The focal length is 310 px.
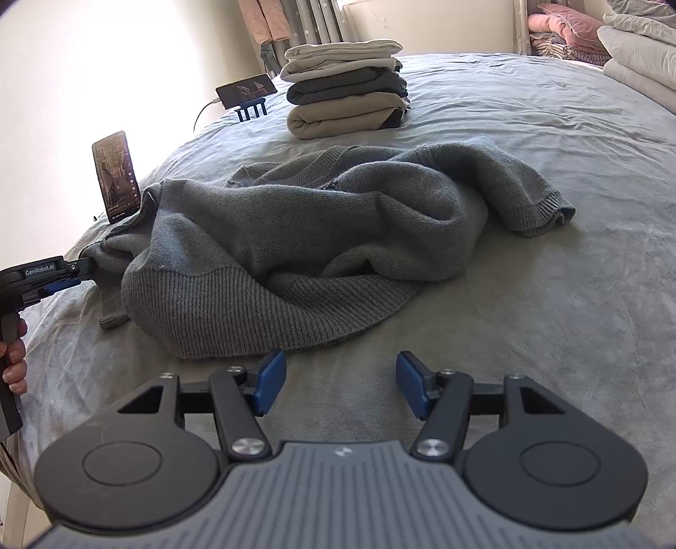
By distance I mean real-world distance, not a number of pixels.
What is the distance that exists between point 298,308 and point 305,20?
246.8 cm

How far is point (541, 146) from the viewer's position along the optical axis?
31.5 centimetres

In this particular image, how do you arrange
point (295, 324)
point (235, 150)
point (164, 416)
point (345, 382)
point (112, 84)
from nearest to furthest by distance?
point (164, 416) < point (345, 382) < point (295, 324) < point (235, 150) < point (112, 84)

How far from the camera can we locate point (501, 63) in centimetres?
80.6

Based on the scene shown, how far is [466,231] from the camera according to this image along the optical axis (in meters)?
0.190

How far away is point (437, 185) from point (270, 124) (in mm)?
531

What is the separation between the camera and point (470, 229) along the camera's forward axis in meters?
0.193

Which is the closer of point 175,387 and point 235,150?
point 175,387

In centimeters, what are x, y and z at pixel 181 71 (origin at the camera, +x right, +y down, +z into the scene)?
(-92.4, -120.7, 134.5)

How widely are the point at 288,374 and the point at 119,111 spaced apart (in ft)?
4.991

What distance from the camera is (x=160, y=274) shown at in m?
0.194

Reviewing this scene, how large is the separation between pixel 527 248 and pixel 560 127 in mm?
335

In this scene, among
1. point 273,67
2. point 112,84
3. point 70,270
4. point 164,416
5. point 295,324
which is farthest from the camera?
point 273,67

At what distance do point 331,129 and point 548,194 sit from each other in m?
0.354

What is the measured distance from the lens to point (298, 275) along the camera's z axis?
0.209 m

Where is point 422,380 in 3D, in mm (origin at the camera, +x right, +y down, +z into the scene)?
(26, 33, 96)

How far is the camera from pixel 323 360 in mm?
175

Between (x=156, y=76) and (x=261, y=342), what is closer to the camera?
(x=261, y=342)

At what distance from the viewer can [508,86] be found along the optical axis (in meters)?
0.567

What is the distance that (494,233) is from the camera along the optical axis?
0.221m

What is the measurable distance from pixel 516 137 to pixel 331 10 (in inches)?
87.41

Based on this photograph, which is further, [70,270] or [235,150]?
[235,150]

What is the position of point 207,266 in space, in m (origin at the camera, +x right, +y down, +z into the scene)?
(-0.093, -0.010, 0.205)
